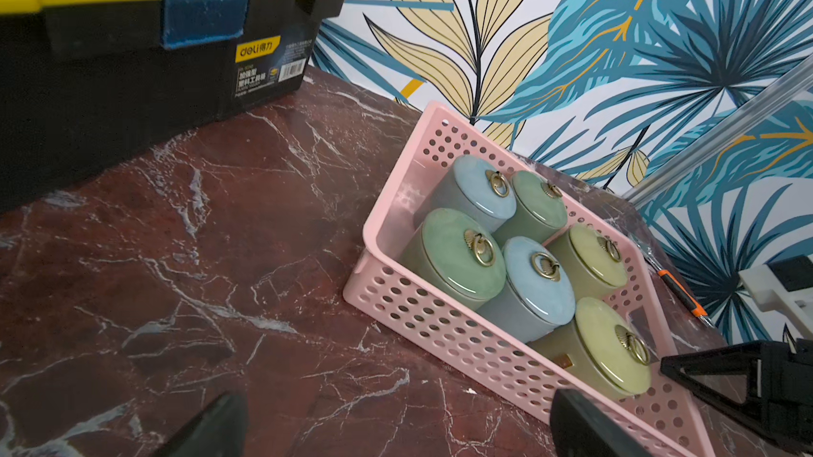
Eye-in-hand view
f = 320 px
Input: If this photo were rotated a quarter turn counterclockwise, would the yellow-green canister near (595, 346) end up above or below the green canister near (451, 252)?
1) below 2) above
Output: 2)
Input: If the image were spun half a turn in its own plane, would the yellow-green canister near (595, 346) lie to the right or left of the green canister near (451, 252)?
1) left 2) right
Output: 1)
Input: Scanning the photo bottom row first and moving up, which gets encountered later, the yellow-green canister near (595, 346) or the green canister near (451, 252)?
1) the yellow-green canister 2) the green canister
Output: 2)
